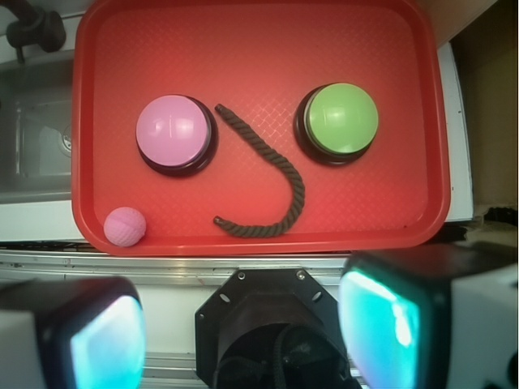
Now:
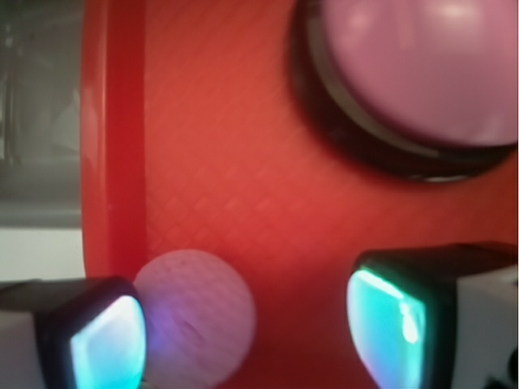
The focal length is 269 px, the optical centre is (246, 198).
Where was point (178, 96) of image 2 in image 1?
[105, 150]
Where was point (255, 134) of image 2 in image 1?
[131, 163]
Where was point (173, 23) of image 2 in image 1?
[103, 124]
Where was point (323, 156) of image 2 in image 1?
[152, 171]
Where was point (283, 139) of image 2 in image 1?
[140, 165]
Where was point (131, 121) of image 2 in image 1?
[88, 159]
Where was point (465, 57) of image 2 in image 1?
[172, 145]
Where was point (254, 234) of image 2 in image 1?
[130, 197]
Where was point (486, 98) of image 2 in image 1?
[177, 155]
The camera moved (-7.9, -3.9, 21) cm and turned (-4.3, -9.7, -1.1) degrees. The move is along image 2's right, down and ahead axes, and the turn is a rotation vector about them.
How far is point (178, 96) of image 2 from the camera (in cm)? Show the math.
Same point in image 1: (105, 150)
Lens distortion: small
With the camera's turn undone = (105, 150) rotated by (4.3, 9.7, 1.1) degrees = (158, 131)
Parallax in y = 131 - 96 = 35 px
Pixels from centre = 131 - 198 = -67 px
Depth = (focal length * move down - pixels from centre * move ahead) / parallax = (269 * (-3.9) - (-67) * 21) / 35 = (-1049.1 - (-1407)) / 35 = 357.9 / 35 = 10.2 cm
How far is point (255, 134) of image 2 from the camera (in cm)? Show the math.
Same point in image 1: (131, 163)
Lens distortion: small
With the camera's turn undone = (131, 163) rotated by (4.3, 9.7, 1.1) degrees = (181, 143)
Parallax in x = 181 - 255 = -74 px
Pixels from centre = 181 - 246 = -65 px
Depth = (focal length * move right - pixels from centre * move ahead) / parallax = (269 * (-7.9) - (-65) * 21) / (-74) = (-2125.1 - (-1365)) / (-74) = -760.1 / (-74) = 10.3 cm
